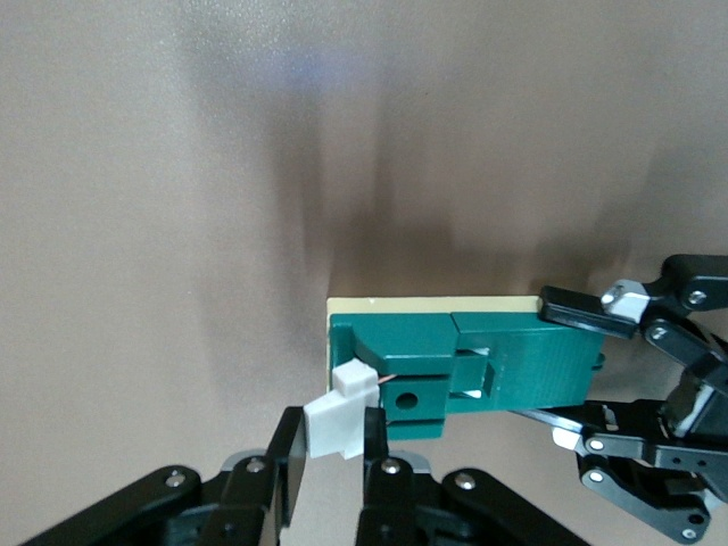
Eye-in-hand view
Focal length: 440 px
Which is the more distant of the spot at (527, 149) and the spot at (377, 416)? -> the spot at (527, 149)
What's the length of the vector from the spot at (377, 416) to the spot at (524, 18)? A rough figure will do. -> about 152mm
How far is the spot at (93, 478) from where the picture was taken? A rough figure will do. -> about 225mm
camera distance: the spot at (232, 347) less than the spot at (524, 18)? Return a boolean. -> false
How much distance separates the camera from the spot at (507, 133)? A rough figure will do. -> about 176mm
Is the spot at (687, 38) nearer than 340mm to the camera or not? Return a boolean. -> true
